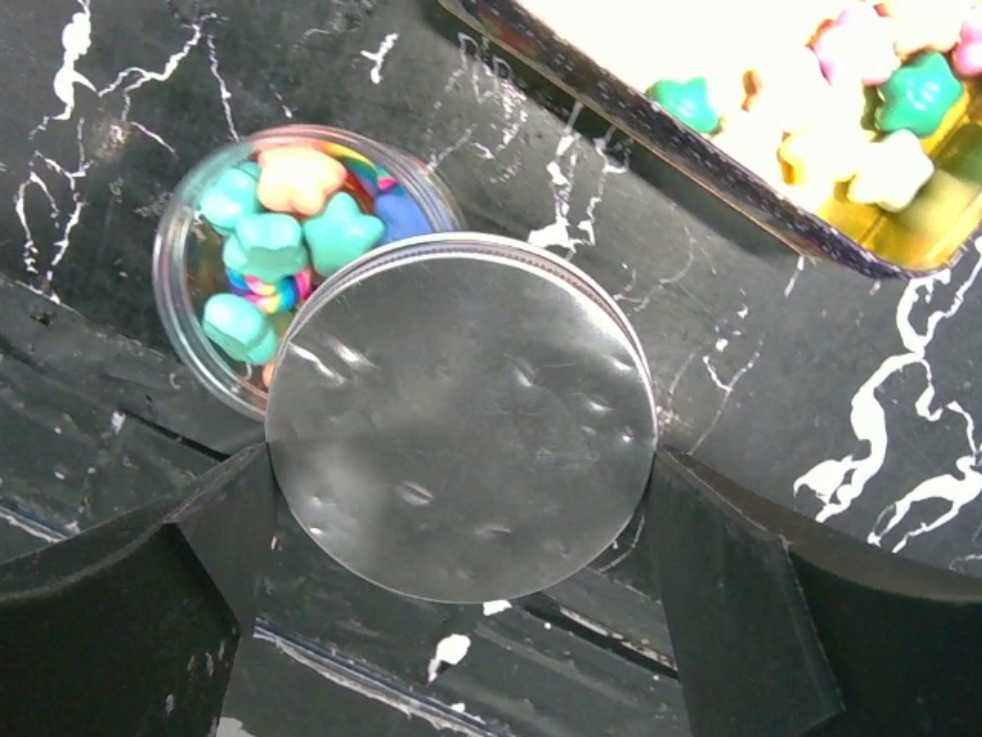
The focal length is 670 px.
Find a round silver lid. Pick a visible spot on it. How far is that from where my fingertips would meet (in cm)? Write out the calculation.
Where the fingertips would meet: at (463, 460), depth ≈ 14.9 cm
Round silver lid: at (462, 415), depth ≈ 13.8 cm
Ahead = object depth − fingertip depth = 13.8 − 14.9 = -1.1 cm
Right of the fingertips ≈ 0.0 cm
Down from the fingertips ≈ -1.1 cm
Total distance = √(ahead² + right² + down²) = √((-1.1)² + 0.0² + (-1.1)²) = 1.6 cm
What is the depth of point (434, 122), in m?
0.221
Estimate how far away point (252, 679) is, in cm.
29.2
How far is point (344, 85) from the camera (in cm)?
21.9
